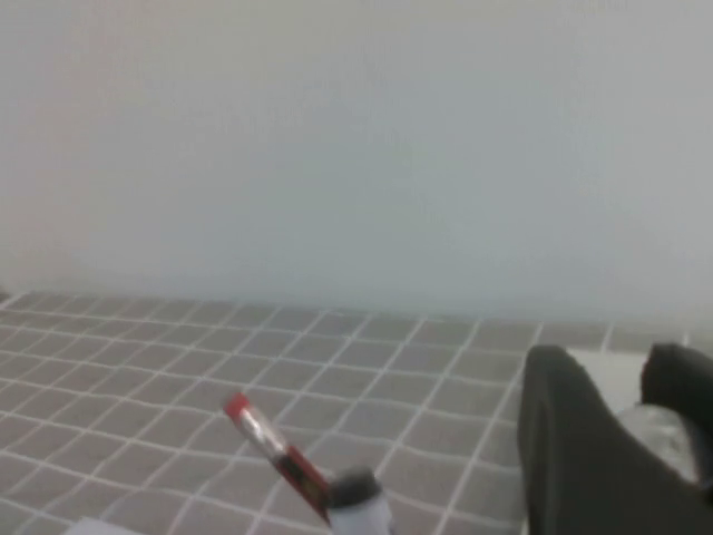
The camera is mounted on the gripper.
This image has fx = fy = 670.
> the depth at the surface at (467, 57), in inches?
The camera is 17.6 inches from the surface at (467, 57).
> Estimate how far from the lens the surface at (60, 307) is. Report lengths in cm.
I'd say 73.7 centimetres.
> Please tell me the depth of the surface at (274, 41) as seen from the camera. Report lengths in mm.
It's roughly 508 millimetres from the lens.
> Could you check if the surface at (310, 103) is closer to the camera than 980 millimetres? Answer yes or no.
Yes.
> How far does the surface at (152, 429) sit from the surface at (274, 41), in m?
I'd say 0.298 metres.
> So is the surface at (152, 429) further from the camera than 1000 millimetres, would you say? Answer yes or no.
No.
